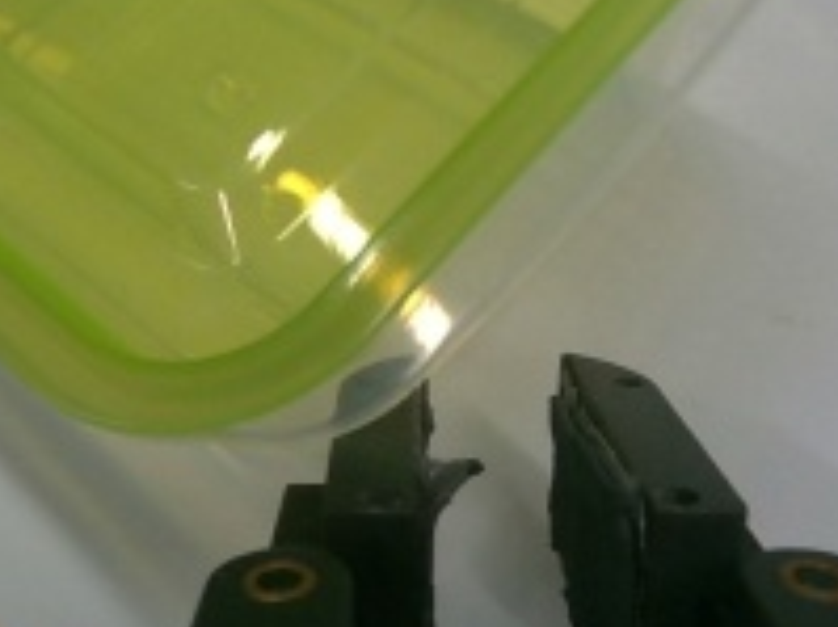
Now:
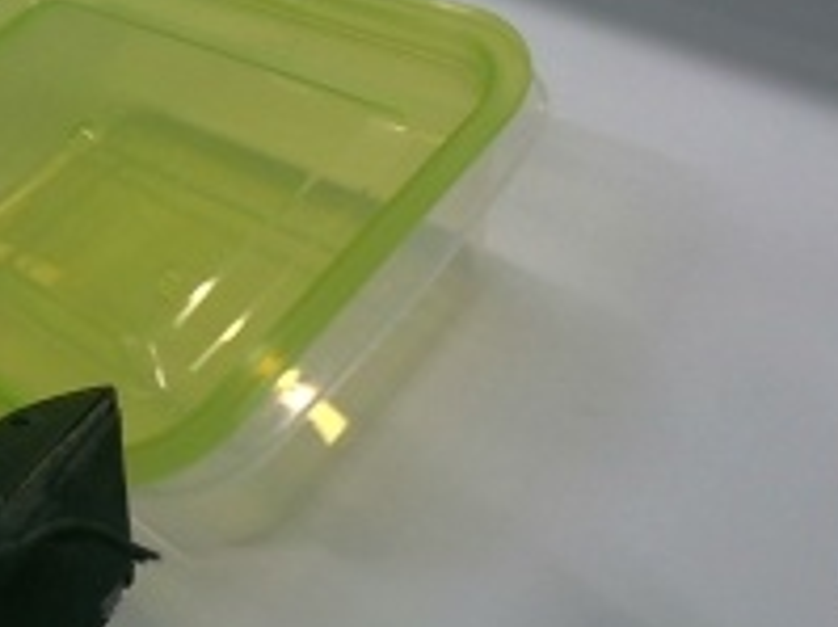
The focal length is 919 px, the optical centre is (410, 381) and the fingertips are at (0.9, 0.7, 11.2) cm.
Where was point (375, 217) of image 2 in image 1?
[549, 52]
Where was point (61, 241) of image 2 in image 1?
[74, 19]
